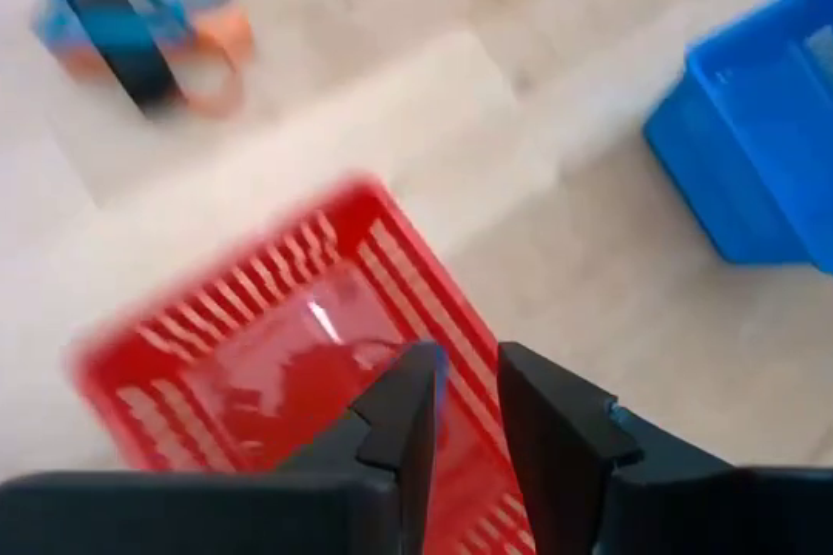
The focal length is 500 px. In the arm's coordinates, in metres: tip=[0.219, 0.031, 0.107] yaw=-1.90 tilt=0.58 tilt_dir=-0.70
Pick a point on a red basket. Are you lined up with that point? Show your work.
Red basket: pixel (229, 375)
Where the gripper would land: (379, 373)
Offset right in the image ≈ -0.063 m
Offset up in the image ≈ -0.001 m
Image right, in the arm's axes = (cos(yaw), sin(yaw)) = (cos(-1.90), sin(-1.90)) = (-0.323, -0.946)
Image up, in the arm's axes = (-sin(yaw), cos(yaw)) = (0.946, -0.323)
Move = offset right × image right + offset up × image up = -0.063 × (-0.323, -0.946) + (-0.001) × (0.946, -0.323) = (0.019, 0.060) m
Goal = tip + move = (0.219, 0.031) + (0.019, 0.060) = (0.238, 0.091) m
Length of the move = √(0.019² + 0.060²) = 0.063 m
Lined up (within 0.02 m)? 0.063 ≥ 0.02, so no
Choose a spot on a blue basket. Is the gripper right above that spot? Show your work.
Blue basket: pixel (776, 125)
Where the gripper would land: (379, 373)
Offset right in the image ≈ 0.226 m
Offset up in the image ≈ 0.140 m
Image right, in the arm's axes = (cos(yaw), sin(yaw)) = (cos(-1.90), sin(-1.90)) = (-0.323, -0.946)
Image up, in the arm's axes = (-sin(yaw), cos(yaw)) = (0.946, -0.323)
Move = offset right × image right + offset up × image up = 0.226 × (-0.323, -0.946) + 0.140 × (0.946, -0.323) = (0.059, -0.259) m
Goal = tip + move = (0.219, 0.031) + (0.059, -0.259) = (0.278, -0.228) m
Length of the move = √(0.059² + (-0.259)²) = 0.266 m
Lined up (within 0.02 m)? 0.266 ≥ 0.02, so no
